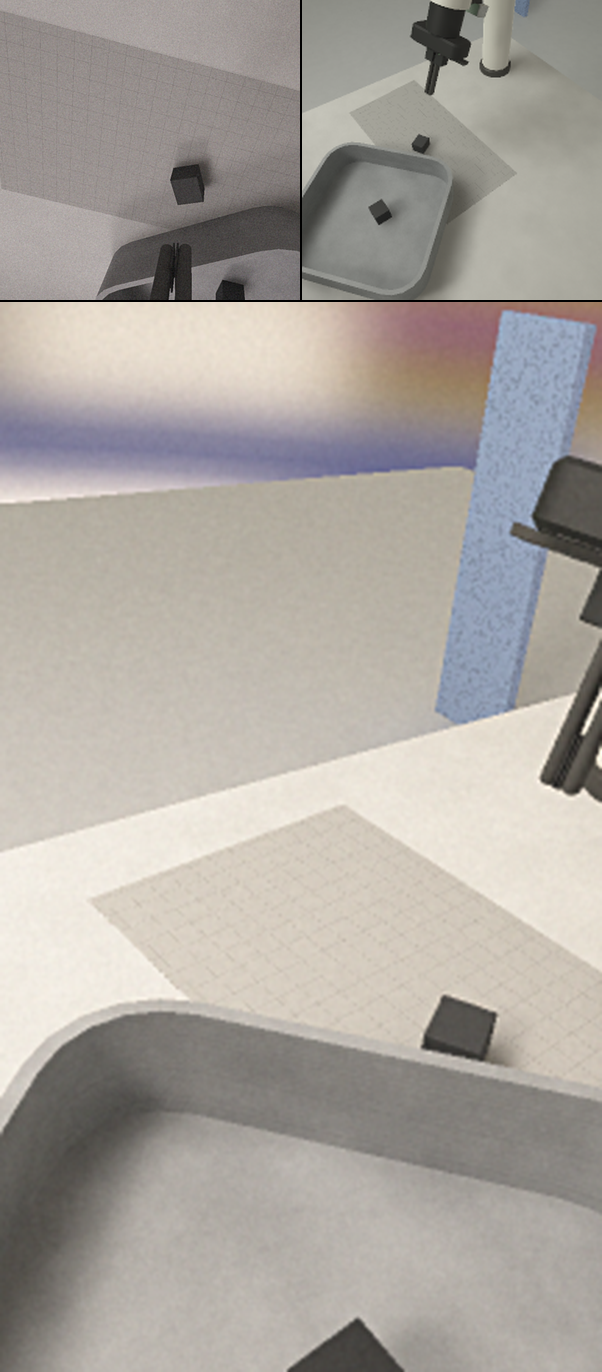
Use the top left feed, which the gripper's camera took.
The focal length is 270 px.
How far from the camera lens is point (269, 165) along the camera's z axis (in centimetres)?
27.9

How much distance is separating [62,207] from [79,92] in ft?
0.517

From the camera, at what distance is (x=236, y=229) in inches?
11.58

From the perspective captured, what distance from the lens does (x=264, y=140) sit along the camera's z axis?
10.52 inches

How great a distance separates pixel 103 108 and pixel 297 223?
241 mm

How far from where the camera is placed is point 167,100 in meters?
0.271

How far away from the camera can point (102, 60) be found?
267 mm

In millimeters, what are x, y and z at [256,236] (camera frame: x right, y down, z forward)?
(109, 90, 271)

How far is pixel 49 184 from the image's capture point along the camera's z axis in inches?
13.98

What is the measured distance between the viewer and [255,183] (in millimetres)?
293

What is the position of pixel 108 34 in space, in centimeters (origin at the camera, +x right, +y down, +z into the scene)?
(-3.6, -10.4, 25.6)

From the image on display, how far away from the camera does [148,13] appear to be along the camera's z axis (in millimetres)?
239

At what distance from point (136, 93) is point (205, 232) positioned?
176 millimetres

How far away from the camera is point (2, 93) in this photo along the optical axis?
1.011 ft

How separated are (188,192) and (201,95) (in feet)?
0.329

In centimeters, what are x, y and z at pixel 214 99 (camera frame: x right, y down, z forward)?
(6.2, -4.9, 26.0)
